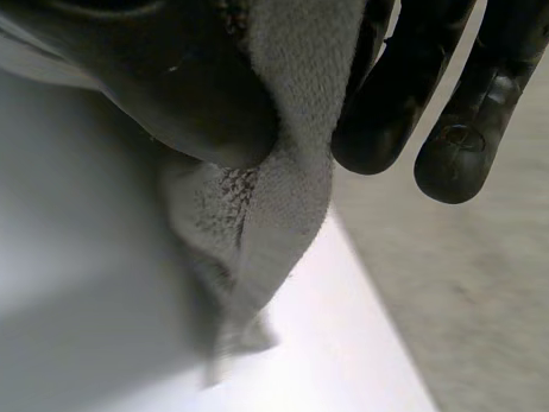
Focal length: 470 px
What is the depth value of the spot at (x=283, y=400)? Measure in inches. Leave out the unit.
15.6
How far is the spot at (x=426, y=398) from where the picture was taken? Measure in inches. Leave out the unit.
24.4
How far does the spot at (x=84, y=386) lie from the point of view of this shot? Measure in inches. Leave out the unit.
10.8
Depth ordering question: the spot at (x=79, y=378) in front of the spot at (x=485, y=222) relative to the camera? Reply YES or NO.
YES
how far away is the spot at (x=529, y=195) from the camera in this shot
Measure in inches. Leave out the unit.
21.5
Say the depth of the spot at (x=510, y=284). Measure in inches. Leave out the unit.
22.4
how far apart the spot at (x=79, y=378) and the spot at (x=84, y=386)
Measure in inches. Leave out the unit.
0.2
